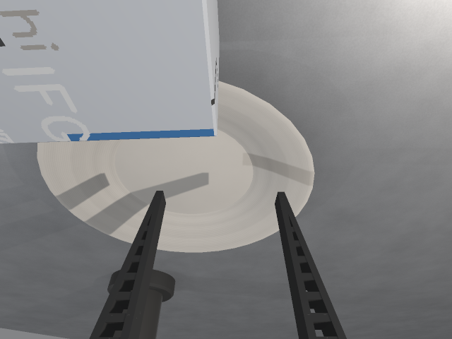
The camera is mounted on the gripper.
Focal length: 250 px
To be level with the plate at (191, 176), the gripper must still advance 3.5 centimetres.
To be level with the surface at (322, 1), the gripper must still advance 3.6 centimetres.
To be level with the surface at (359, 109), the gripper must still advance 3.8 centimetres.
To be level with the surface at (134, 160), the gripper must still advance 3.4 centimetres.
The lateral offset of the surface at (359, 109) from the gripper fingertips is 8.6 centimetres right.
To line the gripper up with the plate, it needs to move 2.3 centimetres left.
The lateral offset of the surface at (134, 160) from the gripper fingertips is 6.2 centimetres left.
